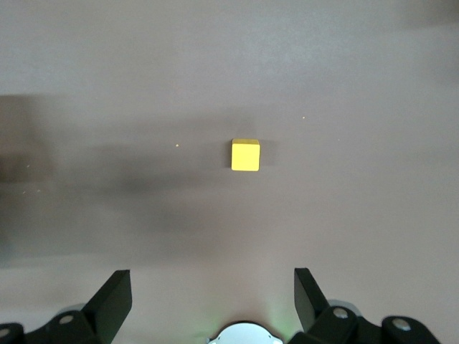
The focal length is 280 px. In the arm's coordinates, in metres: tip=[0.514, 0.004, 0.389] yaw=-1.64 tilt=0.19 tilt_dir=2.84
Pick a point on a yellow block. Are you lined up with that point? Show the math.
Yellow block: at (245, 155)
Where the gripper would land: (232, 148)
Gap right in the image ~ 0.024 m
Gap up in the image ~ -0.012 m
Image right, in the arm's axes = (cos(yaw), sin(yaw)) = (cos(-1.64), sin(-1.64)) = (-0.069, -0.998)
Image up, in the arm's axes = (-sin(yaw), cos(yaw)) = (0.998, -0.069)
Move = gap right * image right + gap up * image up = 0.024 * (-0.069, -0.998) + (-0.012) * (0.998, -0.069) = (-0.014, -0.023) m
Target = tip + move = (0.514, 0.004) + (-0.014, -0.023) = (0.500, -0.019) m
Distance to move = sqrt((-0.014)**2 + (-0.023)**2) = 0.027 m
Lined up (within 0.02 m)? 0.027 >= 0.02, so no
